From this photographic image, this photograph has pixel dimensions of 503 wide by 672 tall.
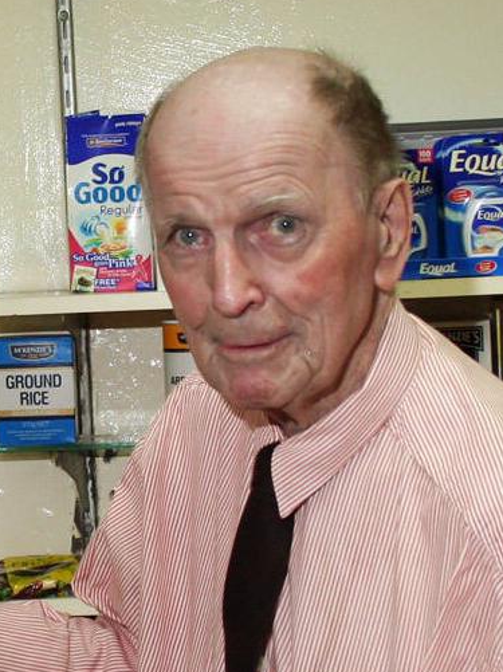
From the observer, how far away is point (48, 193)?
7.11 feet

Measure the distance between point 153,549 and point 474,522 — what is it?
0.41m

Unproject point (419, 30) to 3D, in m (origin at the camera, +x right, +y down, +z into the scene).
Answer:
(0.29, -0.53, 2.13)

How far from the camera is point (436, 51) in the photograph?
7.00 ft

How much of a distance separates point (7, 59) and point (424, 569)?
1.44 meters

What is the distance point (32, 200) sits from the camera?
2167 millimetres

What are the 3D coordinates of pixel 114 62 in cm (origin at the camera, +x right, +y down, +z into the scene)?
(-24, -47, 215)

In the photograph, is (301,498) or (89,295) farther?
(89,295)

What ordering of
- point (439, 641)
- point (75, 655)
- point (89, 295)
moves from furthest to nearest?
point (89, 295) > point (75, 655) > point (439, 641)

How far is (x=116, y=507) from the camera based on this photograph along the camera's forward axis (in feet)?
4.32

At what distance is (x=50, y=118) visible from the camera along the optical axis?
7.07 feet

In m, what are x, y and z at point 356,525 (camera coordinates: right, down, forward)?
(0.09, 0.16, 1.06)

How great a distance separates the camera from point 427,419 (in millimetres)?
1033

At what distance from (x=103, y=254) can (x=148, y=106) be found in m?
0.39

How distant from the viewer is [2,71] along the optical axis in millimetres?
2154

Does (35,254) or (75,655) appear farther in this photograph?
(35,254)

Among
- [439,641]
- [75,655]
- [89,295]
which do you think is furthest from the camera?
[89,295]

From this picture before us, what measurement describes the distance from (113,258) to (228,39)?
1.63 feet

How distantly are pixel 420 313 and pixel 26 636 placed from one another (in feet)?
3.48

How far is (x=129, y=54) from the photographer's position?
7.05ft

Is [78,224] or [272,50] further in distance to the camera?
[78,224]

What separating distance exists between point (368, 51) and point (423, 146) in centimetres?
28

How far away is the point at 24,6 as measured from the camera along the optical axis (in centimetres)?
215
